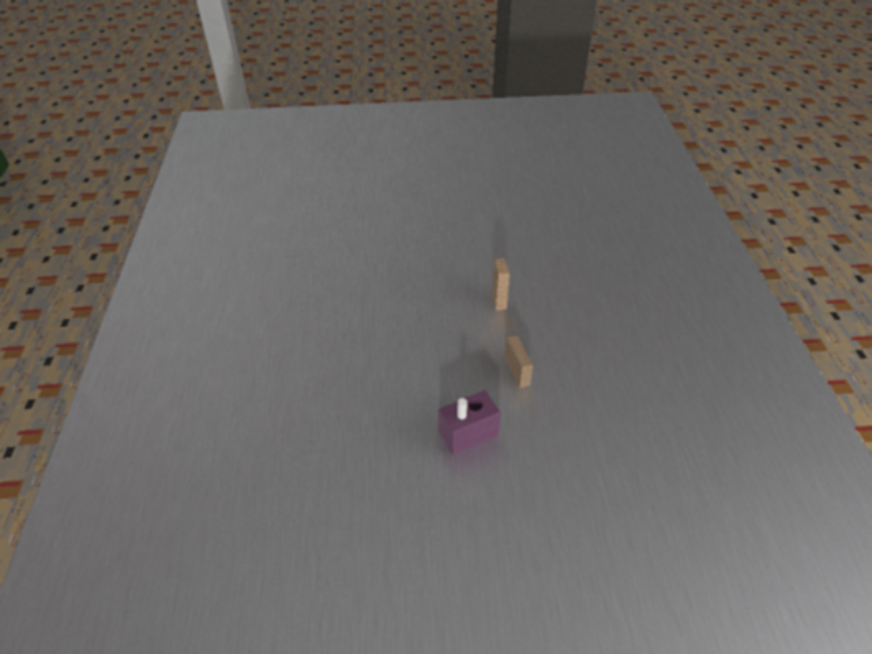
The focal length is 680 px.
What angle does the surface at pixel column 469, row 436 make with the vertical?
about 0°

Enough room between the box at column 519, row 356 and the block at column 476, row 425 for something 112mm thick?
no

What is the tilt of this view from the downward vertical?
about 44°

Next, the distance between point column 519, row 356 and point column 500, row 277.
about 130mm

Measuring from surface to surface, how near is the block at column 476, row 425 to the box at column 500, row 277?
about 188mm

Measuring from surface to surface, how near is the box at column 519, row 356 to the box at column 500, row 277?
about 91mm

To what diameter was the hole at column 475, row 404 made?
about 19mm

